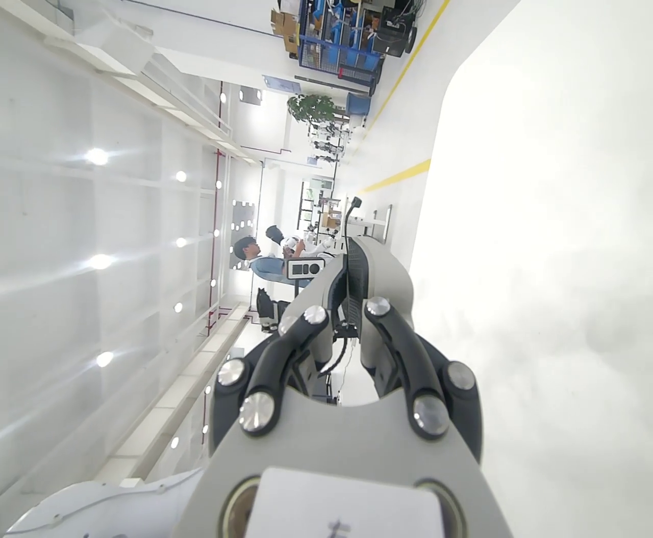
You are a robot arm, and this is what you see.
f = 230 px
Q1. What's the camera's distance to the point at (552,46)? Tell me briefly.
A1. About 24 cm.

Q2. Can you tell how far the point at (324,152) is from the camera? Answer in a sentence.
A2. The camera is 689 cm from the point at (324,152).

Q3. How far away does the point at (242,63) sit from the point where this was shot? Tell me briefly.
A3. Around 404 cm.

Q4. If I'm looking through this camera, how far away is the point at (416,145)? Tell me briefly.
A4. Maybe 225 cm.

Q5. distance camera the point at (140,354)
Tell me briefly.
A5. 445 cm, roughly.

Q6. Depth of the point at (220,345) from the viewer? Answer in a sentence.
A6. I'd estimate 604 cm.

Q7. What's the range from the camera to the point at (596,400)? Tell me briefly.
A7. About 16 cm from the camera.

